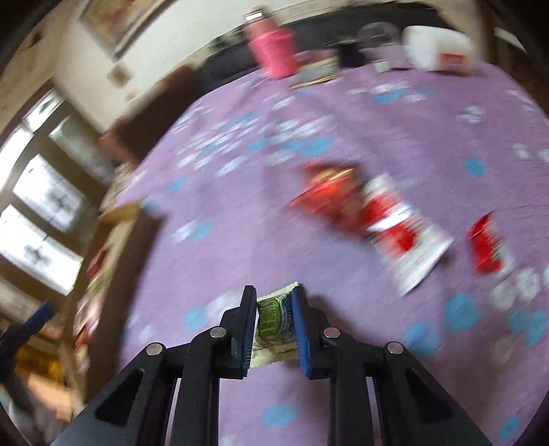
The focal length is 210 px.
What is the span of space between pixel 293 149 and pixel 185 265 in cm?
15.8

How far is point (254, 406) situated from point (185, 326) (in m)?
0.089

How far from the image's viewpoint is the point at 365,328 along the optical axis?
0.105 meters

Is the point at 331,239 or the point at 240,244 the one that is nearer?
the point at 331,239

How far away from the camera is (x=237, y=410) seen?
106mm

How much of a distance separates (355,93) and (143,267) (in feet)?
1.178

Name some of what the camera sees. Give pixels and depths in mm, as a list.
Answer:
- green-and-white snack packet [275, 319]: 110 mm

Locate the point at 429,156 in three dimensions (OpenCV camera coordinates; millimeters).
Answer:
(135, -68, 133)

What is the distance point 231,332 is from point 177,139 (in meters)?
0.450

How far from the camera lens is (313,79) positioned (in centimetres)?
28.2

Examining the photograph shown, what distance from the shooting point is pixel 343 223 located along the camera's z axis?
0.124 meters

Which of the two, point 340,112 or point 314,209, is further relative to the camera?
point 340,112

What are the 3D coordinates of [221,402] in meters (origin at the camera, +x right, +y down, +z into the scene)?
(-0.036, 0.118, 0.113)

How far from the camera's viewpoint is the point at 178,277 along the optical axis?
0.628 ft

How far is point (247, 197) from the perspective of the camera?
198 millimetres

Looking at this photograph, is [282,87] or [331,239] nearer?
[331,239]

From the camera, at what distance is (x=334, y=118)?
0.201 meters

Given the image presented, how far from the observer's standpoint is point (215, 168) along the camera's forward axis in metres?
0.253
